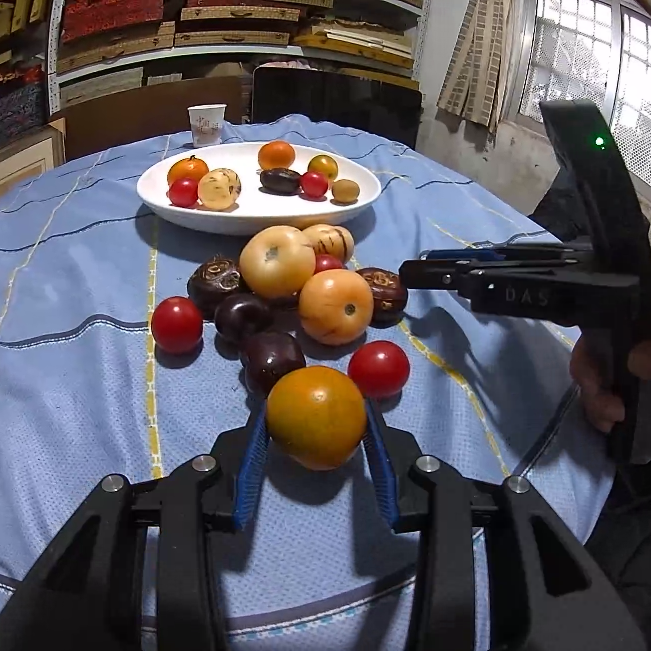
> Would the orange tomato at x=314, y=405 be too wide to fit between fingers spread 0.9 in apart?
Yes.
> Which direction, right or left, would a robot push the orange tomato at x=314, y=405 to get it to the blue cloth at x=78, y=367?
Left.
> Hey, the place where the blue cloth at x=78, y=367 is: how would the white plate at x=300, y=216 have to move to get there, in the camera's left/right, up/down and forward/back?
Left 5.0 in, then down 4.1 in, then back 2.8 in.
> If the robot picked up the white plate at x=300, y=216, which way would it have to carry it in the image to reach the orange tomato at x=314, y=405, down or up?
Down.
